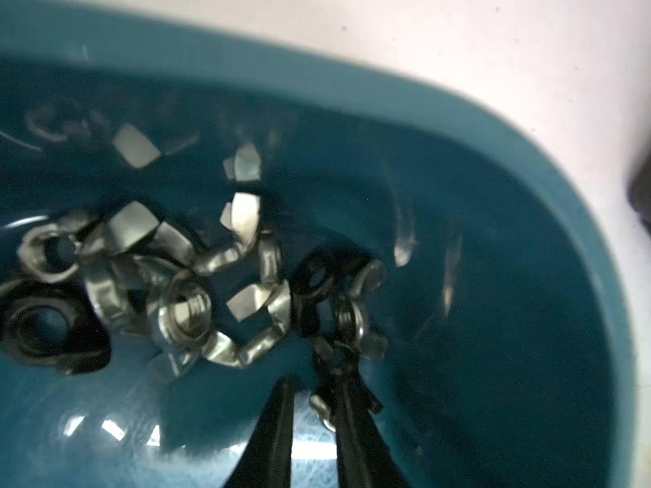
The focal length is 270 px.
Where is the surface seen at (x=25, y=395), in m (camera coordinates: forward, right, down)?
(0.076, -0.087, 0.041)

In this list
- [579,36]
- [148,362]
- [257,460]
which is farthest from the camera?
[579,36]

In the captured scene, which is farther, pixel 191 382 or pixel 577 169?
pixel 577 169

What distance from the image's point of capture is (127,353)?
8.3cm

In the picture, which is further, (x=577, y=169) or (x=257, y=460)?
(x=577, y=169)

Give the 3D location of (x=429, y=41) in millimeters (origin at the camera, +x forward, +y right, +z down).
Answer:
(104, 39, -72)

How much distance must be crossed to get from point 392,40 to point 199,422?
5.62 inches

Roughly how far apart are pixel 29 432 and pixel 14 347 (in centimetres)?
2.8

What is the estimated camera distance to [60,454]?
0.263 feet

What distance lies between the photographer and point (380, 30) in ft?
0.323

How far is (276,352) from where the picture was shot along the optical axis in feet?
0.315

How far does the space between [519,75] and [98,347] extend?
0.176 metres

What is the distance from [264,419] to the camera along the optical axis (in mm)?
74

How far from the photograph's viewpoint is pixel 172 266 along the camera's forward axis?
7.6cm

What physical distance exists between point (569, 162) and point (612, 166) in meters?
0.029

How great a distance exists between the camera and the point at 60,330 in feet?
0.241

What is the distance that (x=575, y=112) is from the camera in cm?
12.8
